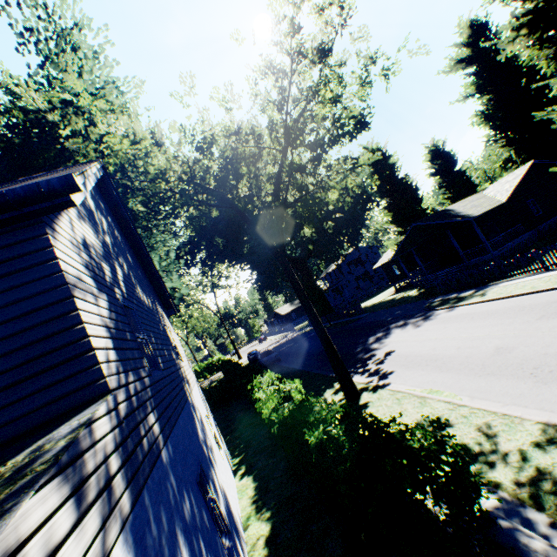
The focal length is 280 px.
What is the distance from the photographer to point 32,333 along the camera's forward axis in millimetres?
3035

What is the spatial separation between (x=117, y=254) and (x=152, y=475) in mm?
5705

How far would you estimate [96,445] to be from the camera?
7.52 feet

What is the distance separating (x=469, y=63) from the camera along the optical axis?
33.1 m

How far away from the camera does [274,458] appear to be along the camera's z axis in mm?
9977

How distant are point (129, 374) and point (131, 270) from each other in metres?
5.27

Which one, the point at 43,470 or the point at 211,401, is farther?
the point at 211,401

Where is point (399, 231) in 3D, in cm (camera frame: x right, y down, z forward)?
(1719, -676, 3972)

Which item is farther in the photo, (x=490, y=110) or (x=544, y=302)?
(x=490, y=110)

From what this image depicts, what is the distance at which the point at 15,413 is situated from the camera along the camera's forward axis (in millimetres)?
2836

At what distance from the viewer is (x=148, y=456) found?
3.25 meters

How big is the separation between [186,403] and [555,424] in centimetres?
808

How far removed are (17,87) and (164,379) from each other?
9.83 meters

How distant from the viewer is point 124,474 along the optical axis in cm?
252

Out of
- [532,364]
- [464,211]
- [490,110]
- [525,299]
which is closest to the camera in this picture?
[532,364]

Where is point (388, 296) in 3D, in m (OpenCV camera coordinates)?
(15.54, 2.52, 39.31)

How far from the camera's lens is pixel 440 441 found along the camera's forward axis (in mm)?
4000

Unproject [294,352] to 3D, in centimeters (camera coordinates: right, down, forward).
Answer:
(182, 840, 3145)

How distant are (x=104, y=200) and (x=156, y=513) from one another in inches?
365

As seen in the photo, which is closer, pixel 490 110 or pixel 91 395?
pixel 91 395

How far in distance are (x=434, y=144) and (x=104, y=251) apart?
1961 inches

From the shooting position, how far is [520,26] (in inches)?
448

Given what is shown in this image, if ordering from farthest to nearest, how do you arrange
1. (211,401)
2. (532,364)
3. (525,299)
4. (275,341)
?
(275,341), (211,401), (525,299), (532,364)
